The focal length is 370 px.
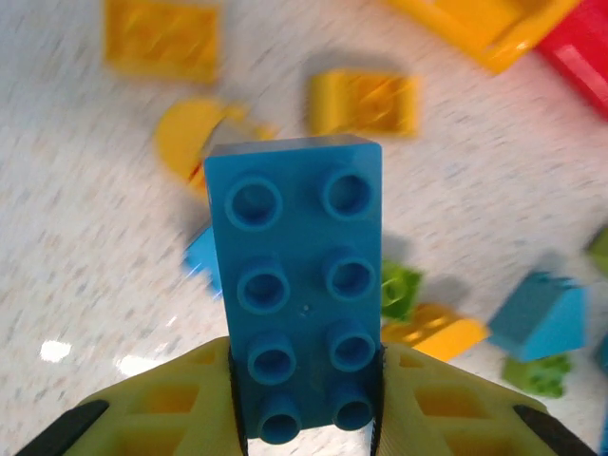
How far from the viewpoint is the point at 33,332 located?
0.177 meters

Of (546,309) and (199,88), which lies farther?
(546,309)

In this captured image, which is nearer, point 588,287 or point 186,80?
point 186,80

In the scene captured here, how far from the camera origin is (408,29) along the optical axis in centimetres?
20.9

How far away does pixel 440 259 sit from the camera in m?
0.229

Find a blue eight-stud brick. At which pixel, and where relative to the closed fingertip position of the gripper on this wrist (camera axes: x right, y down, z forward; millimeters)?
(299, 237), offset (-2, -32, -25)

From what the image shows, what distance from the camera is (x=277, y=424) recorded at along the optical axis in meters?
0.080

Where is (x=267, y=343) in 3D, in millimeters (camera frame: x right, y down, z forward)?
(-7, 22, 71)

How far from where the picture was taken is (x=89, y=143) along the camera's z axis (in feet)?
0.574

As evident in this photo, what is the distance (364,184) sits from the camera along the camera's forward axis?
67mm

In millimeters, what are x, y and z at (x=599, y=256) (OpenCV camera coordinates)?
(199, 19, 246)

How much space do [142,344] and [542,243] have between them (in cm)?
25.7

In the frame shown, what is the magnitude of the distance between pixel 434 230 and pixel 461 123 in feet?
0.219

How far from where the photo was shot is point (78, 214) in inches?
6.95

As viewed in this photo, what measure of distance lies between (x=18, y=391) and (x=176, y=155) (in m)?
0.141

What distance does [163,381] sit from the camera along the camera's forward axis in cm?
6.8

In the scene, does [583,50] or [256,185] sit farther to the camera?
[583,50]

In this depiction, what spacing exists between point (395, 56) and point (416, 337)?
157 mm
